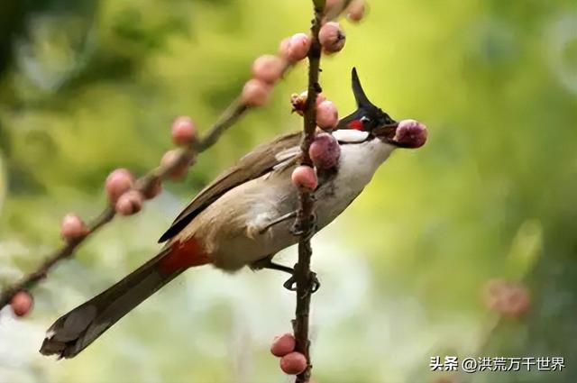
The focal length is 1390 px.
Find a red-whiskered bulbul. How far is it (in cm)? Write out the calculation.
Position in the image: (242, 217)
Edges: (40, 350), (421, 125)
Size in the image = √((421 - 40)² + (350 - 125)²) = 442 px
Real size ≈ 20.3 cm
Depth = focal length × real size / size in the image = 1390 × 20.3 / 442 = 63.8 cm
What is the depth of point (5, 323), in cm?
68.9
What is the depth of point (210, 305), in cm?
71.9
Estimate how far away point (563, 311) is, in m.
0.714
